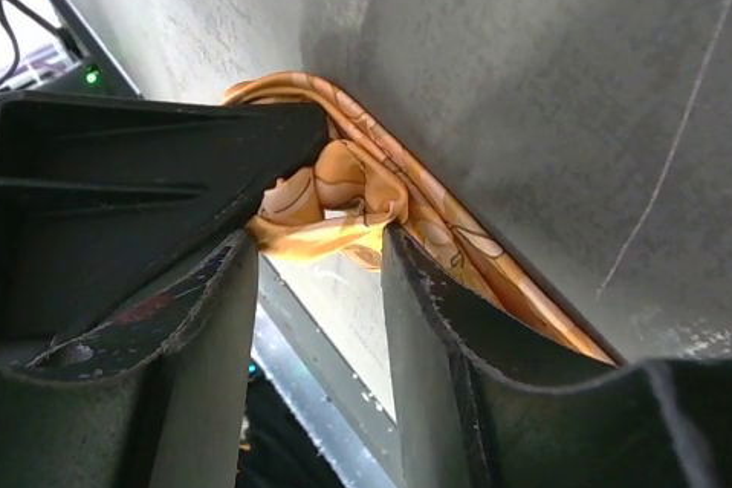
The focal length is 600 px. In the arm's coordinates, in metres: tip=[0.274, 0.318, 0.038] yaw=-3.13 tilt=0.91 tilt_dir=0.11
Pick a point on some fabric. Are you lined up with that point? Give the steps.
Fabric: pixel (367, 184)
Spot straight below the gripper: (320, 235)
Gap right in the image ≈ -0.001 m
Gap up in the image ≈ 0.008 m
Image right, in the arm's axes = (cos(yaw), sin(yaw)) = (cos(-3.13), sin(-3.13)) = (-1.000, -0.012)
Image up, in the arm's axes = (-sin(yaw), cos(yaw)) = (0.012, -1.000)
Move = gap right × image right + gap up × image up = -0.001 × (-1.000, -0.012) + 0.008 × (0.012, -1.000) = (0.001, -0.008) m
New position = tip + move = (0.274, 0.318) + (0.001, -0.008) = (0.275, 0.310) m
Distance to move = √(0.001² + (-0.008)²) = 0.008 m
Lined up (within 0.02 m)? 0.008 < 0.02, so yes
